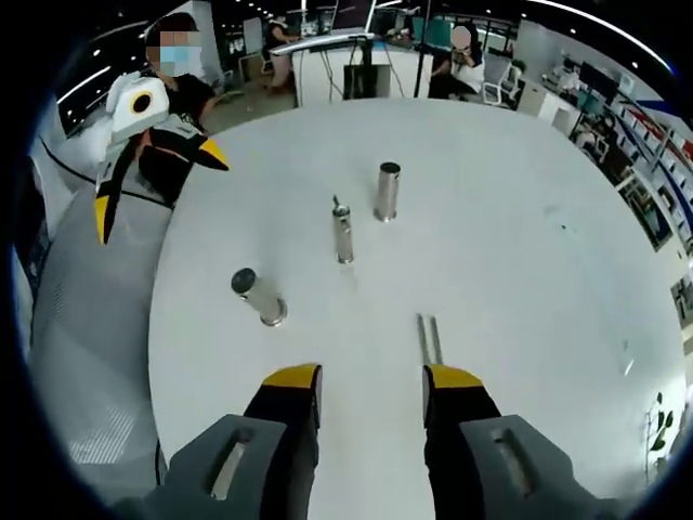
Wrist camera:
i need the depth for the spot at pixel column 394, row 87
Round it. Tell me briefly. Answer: The distance from the camera to the spot at pixel column 394, row 87 is 154 centimetres.
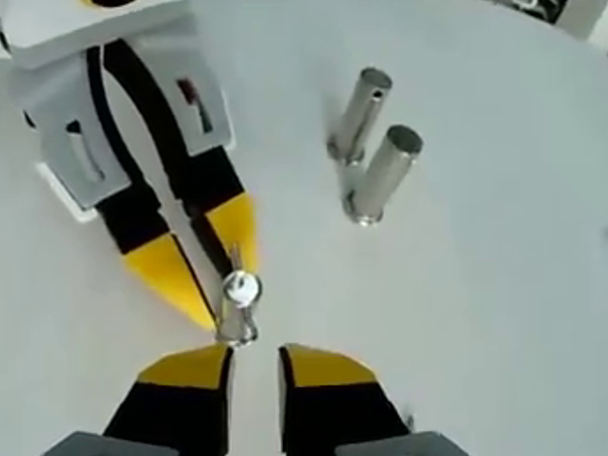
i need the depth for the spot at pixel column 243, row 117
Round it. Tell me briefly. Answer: The distance from the camera to the spot at pixel column 243, row 117 is 25 centimetres.
